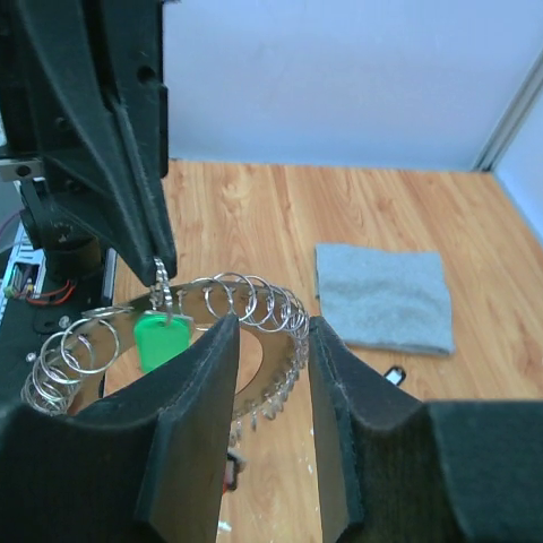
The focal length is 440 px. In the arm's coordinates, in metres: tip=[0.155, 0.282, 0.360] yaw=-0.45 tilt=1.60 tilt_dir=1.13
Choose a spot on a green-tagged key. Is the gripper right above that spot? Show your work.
Green-tagged key: at (162, 335)
Where the gripper would land: (205, 536)
Error right in the image ≈ -0.039 m
Error up in the image ≈ 0.014 m
Image right, in the arm's axes = (cos(yaw), sin(yaw)) = (cos(-0.45), sin(-0.45)) = (0.900, -0.435)
Image up, in the arm's axes = (-sin(yaw), cos(yaw)) = (0.435, 0.900)
Move = error right × image right + error up × image up = -0.039 × (0.900, -0.435) + 0.014 × (0.435, 0.900) = (-0.029, 0.030) m
New position = tip + move = (0.155, 0.282) + (-0.029, 0.030) = (0.126, 0.312) m
Length of the move = √((-0.029)² + 0.030²) = 0.042 m
Lined up (within 0.02 m)? 0.042 ≥ 0.02, so no
